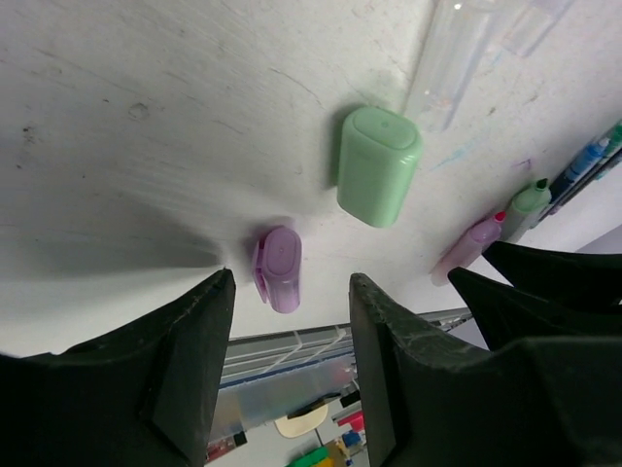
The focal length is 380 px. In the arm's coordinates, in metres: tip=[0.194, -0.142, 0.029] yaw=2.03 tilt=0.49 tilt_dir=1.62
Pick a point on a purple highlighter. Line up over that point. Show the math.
Purple highlighter: pixel (277, 255)
Where the gripper would land: (290, 280)
Gap right in the picture ≈ -0.002 m
Gap up in the picture ≈ 0.011 m
Picture right, in the arm's axes = (cos(yaw), sin(yaw)) = (cos(2.03), sin(2.03)) = (-0.443, 0.896)
Picture up, in the arm's axes = (-sin(yaw), cos(yaw)) = (-0.896, -0.443)
Move = gap right × picture right + gap up × picture up = -0.002 × (-0.443, 0.896) + 0.011 × (-0.896, -0.443) = (-0.009, -0.007) m
Target = tip + move = (0.194, -0.142) + (-0.009, -0.007) = (0.185, -0.149) m
Length of the move = √((-0.009)² + (-0.007)²) = 0.011 m
Lined up before moving (within 0.02 m)? 0.011 < 0.02, so yes
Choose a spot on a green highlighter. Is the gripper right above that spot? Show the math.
Green highlighter: pixel (381, 141)
Where the gripper would land: (290, 280)
Gap right in the picture ≈ 0.029 m
Gap up in the picture ≈ 0.061 m
Picture right, in the arm's axes = (cos(yaw), sin(yaw)) = (cos(2.03), sin(2.03)) = (-0.443, 0.896)
Picture up, in the arm's axes = (-sin(yaw), cos(yaw)) = (-0.896, -0.443)
Move = gap right × picture right + gap up × picture up = 0.029 × (-0.443, 0.896) + 0.061 × (-0.896, -0.443) = (-0.068, -0.001) m
Target = tip + move = (0.194, -0.142) + (-0.068, -0.001) = (0.126, -0.143) m
Length of the move = √((-0.068)² + (-0.001)²) = 0.068 m
Lined up (within 0.02 m)? 0.068 ≥ 0.02, so no
